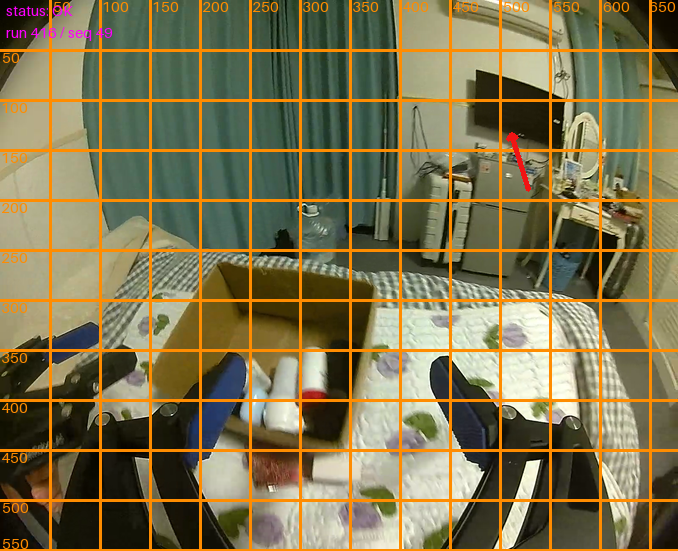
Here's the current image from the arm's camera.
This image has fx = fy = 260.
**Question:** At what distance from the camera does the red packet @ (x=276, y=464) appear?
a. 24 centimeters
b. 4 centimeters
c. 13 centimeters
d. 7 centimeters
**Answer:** a

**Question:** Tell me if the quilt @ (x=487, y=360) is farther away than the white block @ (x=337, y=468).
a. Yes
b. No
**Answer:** a

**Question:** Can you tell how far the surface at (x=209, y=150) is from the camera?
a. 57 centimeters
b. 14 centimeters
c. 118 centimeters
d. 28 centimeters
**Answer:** c

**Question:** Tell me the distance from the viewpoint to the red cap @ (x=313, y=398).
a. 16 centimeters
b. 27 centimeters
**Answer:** b

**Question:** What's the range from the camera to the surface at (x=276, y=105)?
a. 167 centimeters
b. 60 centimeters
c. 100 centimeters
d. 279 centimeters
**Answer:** a

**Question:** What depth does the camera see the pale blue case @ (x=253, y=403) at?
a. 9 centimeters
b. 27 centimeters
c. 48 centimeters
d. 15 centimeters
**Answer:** b

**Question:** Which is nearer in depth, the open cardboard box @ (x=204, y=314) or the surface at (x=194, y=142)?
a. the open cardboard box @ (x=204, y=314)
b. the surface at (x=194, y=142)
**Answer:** a

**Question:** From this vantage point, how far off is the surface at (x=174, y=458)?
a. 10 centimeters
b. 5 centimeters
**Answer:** b

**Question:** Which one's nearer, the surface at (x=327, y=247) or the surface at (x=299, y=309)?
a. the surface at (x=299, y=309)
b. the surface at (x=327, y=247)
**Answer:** a

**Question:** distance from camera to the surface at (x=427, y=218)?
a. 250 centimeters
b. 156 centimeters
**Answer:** b

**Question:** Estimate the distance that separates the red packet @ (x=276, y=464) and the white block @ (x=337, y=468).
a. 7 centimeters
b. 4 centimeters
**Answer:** a

